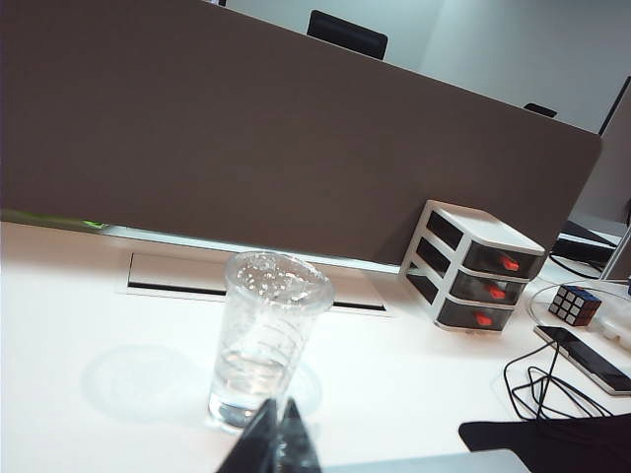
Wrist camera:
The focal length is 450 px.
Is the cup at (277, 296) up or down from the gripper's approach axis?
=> down
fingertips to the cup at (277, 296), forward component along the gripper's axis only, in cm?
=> 21.7 centimeters
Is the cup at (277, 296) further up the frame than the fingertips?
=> yes
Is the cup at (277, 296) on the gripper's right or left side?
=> left
